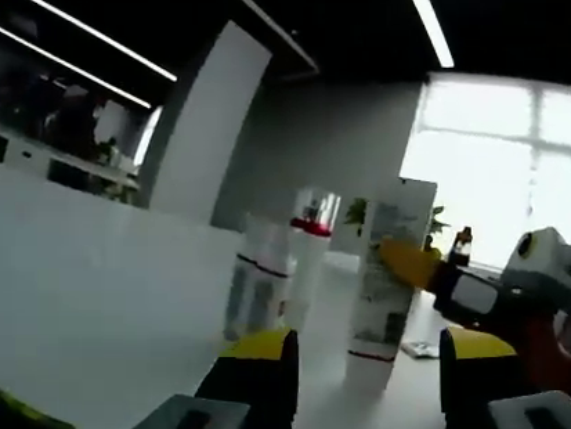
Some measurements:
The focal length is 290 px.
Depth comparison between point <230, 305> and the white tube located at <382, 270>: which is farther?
point <230, 305>
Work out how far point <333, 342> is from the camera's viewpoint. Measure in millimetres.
around 325 millimetres
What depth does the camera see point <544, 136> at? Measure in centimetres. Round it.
around 161 centimetres
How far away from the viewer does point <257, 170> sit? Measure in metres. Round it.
around 3.65 metres
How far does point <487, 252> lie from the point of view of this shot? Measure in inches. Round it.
around 71 inches
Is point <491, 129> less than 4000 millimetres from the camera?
yes
